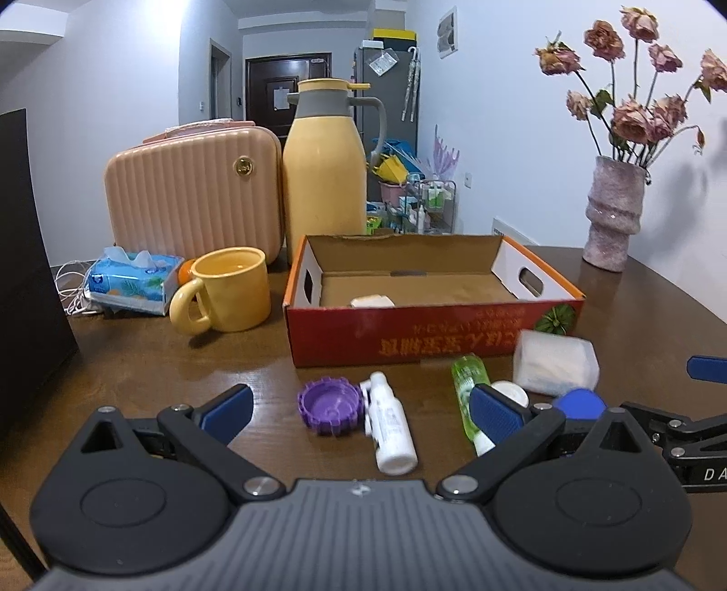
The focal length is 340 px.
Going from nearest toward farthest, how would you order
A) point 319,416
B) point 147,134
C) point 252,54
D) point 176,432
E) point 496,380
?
point 176,432, point 319,416, point 496,380, point 147,134, point 252,54

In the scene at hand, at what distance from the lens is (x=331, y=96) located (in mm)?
448

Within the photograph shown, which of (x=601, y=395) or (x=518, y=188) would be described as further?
(x=518, y=188)

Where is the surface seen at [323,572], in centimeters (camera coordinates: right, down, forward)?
(-0.6, 3.9, 3.8)

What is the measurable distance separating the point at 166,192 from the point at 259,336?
286 mm

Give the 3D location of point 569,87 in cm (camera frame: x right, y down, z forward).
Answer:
(72.5, -75.6, 84.2)

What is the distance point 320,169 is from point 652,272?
801 mm

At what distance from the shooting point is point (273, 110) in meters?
3.932

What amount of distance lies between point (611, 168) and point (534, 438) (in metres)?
0.700

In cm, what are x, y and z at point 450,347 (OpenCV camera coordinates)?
(8.9, 4.4, 33.6)

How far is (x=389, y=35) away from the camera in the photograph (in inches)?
94.76

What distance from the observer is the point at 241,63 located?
3547 mm

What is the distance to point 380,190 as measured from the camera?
9.374 feet

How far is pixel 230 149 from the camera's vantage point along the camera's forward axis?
0.437 metres

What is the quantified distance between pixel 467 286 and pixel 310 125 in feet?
1.132

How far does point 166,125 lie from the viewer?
2065 millimetres

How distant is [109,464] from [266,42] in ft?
16.465

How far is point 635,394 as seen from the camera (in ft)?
0.913

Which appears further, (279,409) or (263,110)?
(263,110)

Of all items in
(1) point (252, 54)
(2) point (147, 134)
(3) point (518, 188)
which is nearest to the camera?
(3) point (518, 188)

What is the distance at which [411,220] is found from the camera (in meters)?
2.240

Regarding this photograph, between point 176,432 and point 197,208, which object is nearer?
point 176,432

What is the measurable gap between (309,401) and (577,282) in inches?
20.68
